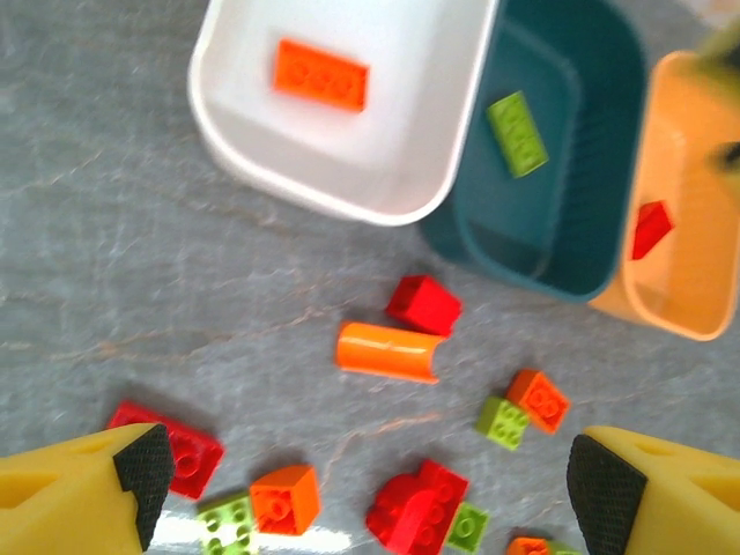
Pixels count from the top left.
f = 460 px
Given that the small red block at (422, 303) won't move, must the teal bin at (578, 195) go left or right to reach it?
left
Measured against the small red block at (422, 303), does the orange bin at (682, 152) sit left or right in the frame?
right
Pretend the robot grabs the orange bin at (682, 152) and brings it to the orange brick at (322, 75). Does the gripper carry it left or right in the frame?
left
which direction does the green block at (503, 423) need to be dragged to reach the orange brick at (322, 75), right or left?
left
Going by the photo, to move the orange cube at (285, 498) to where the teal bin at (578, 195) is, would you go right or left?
right
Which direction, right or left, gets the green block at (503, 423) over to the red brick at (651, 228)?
right
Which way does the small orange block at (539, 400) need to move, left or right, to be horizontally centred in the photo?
left
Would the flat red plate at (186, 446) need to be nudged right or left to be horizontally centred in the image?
right
